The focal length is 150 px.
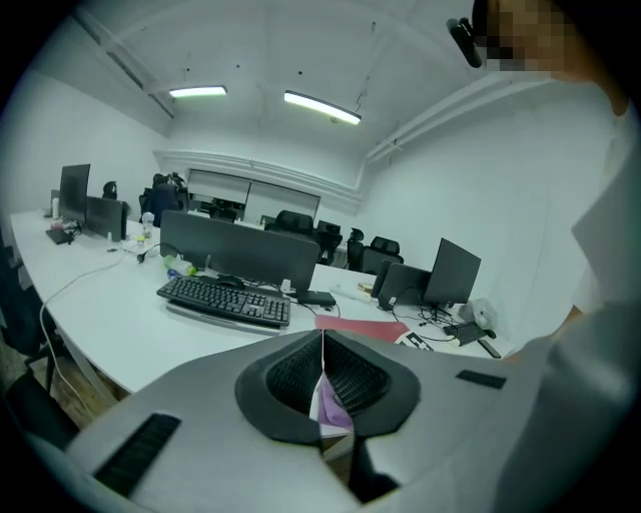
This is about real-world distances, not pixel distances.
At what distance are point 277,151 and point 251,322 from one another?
353.1 centimetres

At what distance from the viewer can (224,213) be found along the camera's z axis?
231.1 cm

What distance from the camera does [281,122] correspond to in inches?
104.14

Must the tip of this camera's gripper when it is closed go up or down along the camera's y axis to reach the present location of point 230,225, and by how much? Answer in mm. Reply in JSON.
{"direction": "up", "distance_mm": 183}

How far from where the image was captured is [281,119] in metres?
2.567

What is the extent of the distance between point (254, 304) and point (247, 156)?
3533 millimetres

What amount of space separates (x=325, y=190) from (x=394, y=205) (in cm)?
169.0

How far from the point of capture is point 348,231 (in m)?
3.809

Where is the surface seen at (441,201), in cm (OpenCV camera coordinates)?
(145.1, -65.6, 149.6)

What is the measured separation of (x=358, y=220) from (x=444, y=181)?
227.4 centimetres

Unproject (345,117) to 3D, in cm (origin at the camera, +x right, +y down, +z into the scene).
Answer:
(35.1, -206.2, 177.6)

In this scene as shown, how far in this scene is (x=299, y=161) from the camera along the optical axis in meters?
2.969

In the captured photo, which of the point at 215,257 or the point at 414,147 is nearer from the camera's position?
the point at 215,257

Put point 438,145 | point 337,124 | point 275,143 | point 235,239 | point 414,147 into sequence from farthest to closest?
point 275,143 → point 337,124 → point 414,147 → point 438,145 → point 235,239

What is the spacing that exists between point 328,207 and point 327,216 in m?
0.225

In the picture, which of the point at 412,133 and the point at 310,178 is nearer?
the point at 412,133

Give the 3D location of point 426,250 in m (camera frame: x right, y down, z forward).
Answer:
(1.278, -0.060, 1.633)

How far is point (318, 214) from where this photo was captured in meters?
3.642

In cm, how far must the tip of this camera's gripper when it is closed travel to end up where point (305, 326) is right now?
43.7

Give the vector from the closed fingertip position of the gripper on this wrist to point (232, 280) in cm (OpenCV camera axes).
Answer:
(-35.2, 4.1, 42.6)

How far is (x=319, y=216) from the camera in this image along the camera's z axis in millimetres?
3657

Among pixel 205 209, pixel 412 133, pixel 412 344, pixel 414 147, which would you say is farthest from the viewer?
pixel 205 209

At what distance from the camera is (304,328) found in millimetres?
485

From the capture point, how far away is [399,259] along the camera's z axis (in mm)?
1691

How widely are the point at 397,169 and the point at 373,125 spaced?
3.196 ft

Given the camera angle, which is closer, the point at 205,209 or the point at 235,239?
the point at 235,239

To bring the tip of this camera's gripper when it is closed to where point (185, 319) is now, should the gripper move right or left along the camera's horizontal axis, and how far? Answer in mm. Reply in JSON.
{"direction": "left", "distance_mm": 398}
